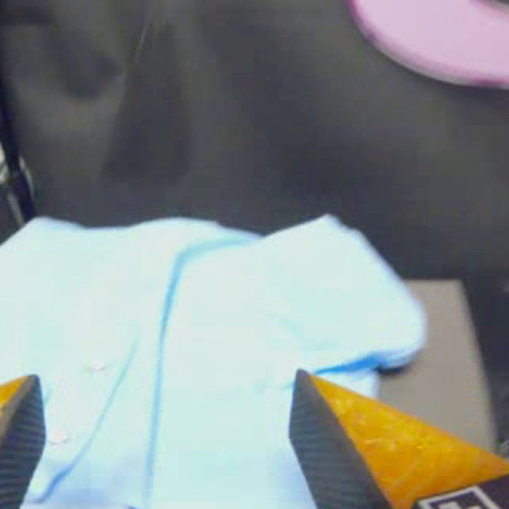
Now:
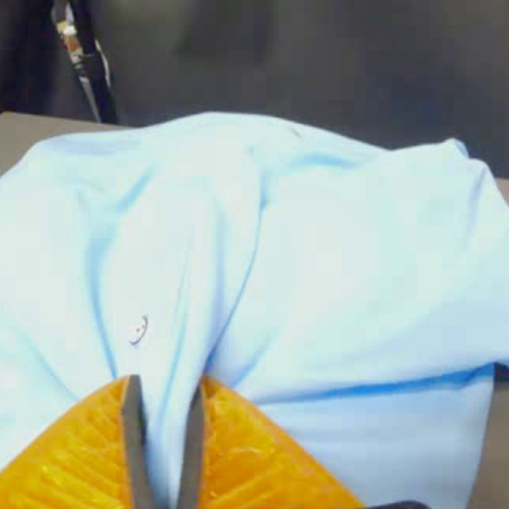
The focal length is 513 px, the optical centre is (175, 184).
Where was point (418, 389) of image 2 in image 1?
hidden
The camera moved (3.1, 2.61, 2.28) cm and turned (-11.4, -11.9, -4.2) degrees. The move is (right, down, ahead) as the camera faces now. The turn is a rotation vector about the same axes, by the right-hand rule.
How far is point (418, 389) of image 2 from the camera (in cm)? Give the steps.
In image 1: hidden, so can't triangulate
Depth by eye ≈ 13.3 cm
